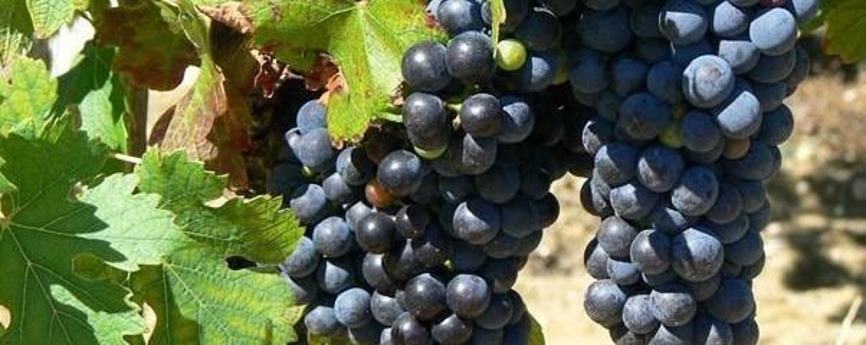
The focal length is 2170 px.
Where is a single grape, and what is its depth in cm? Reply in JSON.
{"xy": [426, 121], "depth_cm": 68.3}
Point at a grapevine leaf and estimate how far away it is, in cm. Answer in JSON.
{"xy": [225, 220], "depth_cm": 74.1}
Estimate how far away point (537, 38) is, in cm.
68.0
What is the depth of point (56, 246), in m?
0.722
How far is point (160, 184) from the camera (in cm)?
73.4
